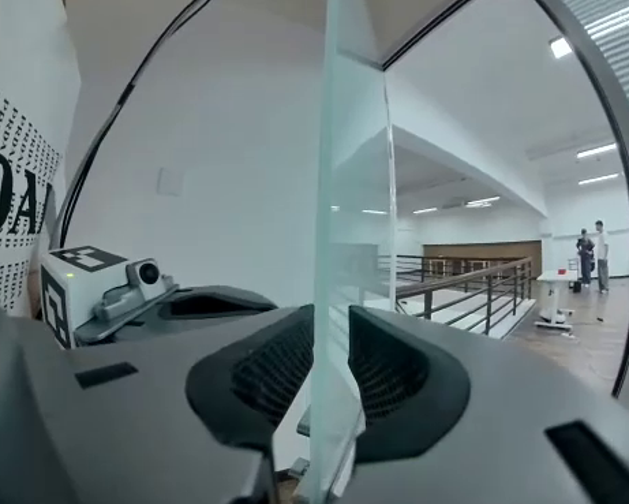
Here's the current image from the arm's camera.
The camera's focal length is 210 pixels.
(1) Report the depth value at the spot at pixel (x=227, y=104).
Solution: Approx. 51.8 centimetres.
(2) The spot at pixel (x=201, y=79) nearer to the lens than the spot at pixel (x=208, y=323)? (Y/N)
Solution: N.
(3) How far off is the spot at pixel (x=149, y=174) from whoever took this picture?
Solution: Approx. 48.4 centimetres.
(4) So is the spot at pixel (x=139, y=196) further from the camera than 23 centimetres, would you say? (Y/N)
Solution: Y.
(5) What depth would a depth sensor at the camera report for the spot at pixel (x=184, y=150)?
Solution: Approx. 51.0 centimetres.
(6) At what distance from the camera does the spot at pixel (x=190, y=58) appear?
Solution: Approx. 42.5 centimetres.
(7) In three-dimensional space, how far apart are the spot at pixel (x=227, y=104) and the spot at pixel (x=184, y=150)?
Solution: Approx. 19.7 centimetres.
